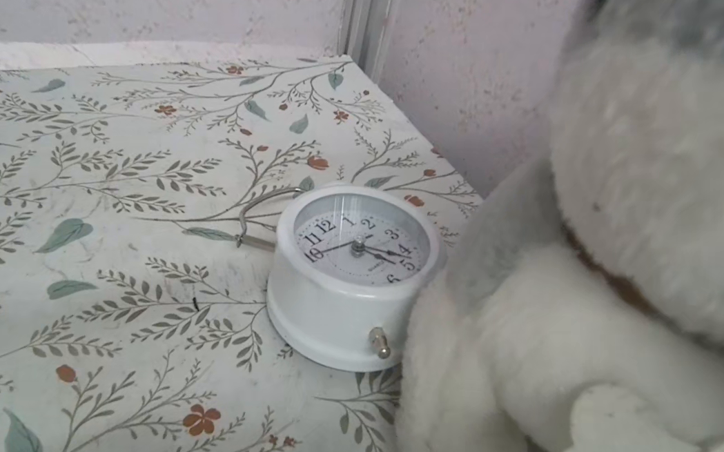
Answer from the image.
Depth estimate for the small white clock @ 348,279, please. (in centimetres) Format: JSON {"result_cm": 21}
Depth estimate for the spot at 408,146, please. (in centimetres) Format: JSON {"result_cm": 40}
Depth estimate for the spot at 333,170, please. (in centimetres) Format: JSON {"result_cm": 35}
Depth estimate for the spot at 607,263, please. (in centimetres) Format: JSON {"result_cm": 11}
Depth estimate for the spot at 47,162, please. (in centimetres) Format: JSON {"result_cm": 29}
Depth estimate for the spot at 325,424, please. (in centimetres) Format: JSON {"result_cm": 20}
